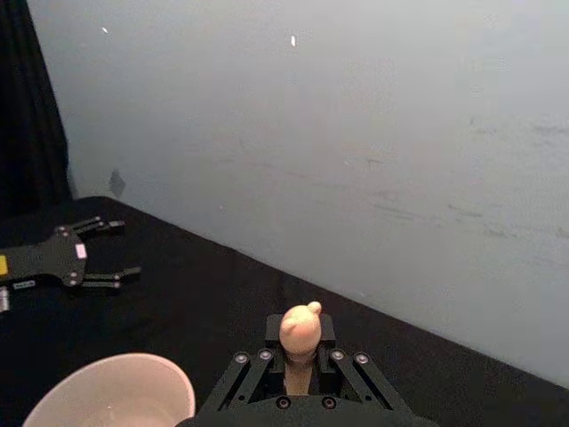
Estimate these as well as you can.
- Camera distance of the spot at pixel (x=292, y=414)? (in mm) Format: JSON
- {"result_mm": 93}
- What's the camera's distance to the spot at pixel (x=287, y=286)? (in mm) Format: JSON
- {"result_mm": 561}
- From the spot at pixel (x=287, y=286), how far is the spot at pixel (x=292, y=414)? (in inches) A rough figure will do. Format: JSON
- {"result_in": 19}
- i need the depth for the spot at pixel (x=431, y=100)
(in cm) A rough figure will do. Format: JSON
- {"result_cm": 39}
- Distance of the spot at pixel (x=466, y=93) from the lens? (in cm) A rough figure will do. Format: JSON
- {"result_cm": 37}
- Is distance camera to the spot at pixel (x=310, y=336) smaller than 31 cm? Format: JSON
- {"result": true}
